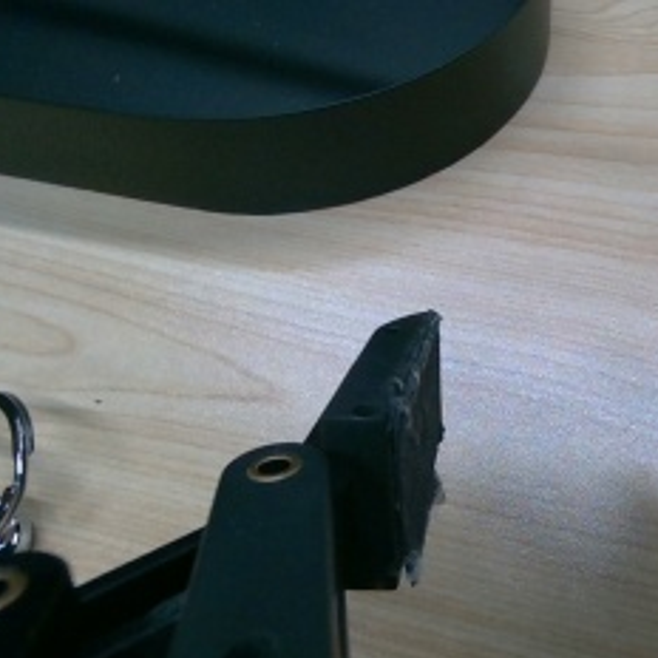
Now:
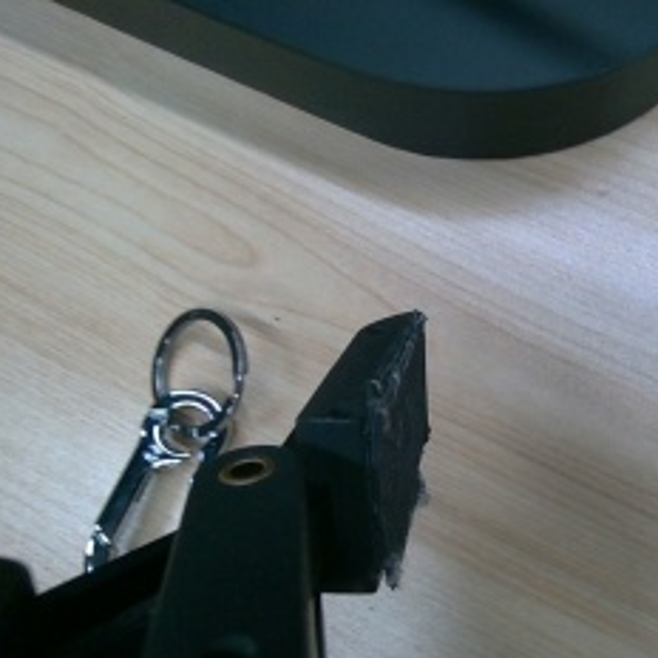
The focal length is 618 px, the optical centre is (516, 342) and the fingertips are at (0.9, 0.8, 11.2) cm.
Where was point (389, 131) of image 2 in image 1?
[220, 193]
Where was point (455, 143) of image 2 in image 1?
[290, 190]
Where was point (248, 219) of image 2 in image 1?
[66, 307]
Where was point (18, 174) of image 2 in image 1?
out of view
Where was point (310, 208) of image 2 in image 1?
[140, 284]
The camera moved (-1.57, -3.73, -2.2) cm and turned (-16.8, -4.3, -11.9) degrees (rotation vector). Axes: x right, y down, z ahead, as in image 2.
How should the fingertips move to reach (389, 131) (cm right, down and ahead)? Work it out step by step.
In image 1: (220, 193)
Lens distortion: small
With the camera's turn undone = (220, 193) rotated by (16.8, 4.3, 11.9) degrees = (299, -73)
Shift in y = -73 - 131 = -204 px
Pixels from centre = -73 - 342 = -415 px
Depth = (focal length × move down - pixels from centre × move ahead) / shift = (618 × (-3.73) - (-415) × (-2.2)) / (-204) = (-2305.14 - 913) / (-204) = -3218.14 / (-204) = 15.8 cm
Right of the camera = (x - centre x) × depth / focal length = (389 - 516) × 15.8 / 618 = -3.2 cm
Down from the camera = (y - centre y) × depth / focal length = (131 - 342) × 15.8 / 618 = -5.4 cm
From the fingertips = (right, down, depth) - fingertips = (-3.2, -5.4, 15.8) - (0.9, 0.8, 11.2) = (-4.1, -6.2, 4.6) cm
Between the fingers? no
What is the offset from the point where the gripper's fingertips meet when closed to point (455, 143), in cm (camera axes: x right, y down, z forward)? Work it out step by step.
In image 1: (290, 190)
Lens distortion: small
With the camera's turn undone = (290, 190) rotated by (16.8, 4.3, 11.9) degrees = (374, -62)
Shift in y = -62 - 143 = -205 px
Pixels from centre = -62 - 342 = -404 px
Depth = (focal length × move down - pixels from centre × move ahead) / shift = (618 × (-3.73) - (-404) × (-2.2)) / (-205) = (-2305.14 - 888.8) / (-205) = -3193.94 / (-205) = 15.6 cm
Right of the camera = (x - centre x) × depth / focal length = (455 - 516) × 15.6 / 618 = -1.5 cm
Down from the camera = (y - centre y) × depth / focal length = (143 - 342) × 15.6 / 618 = -5.0 cm
From the fingertips = (right, down, depth) - fingertips = (-1.5, -5.0, 15.6) - (0.9, 0.8, 11.2) = (-2.4, -5.8, 4.4) cm
Between the fingers? no
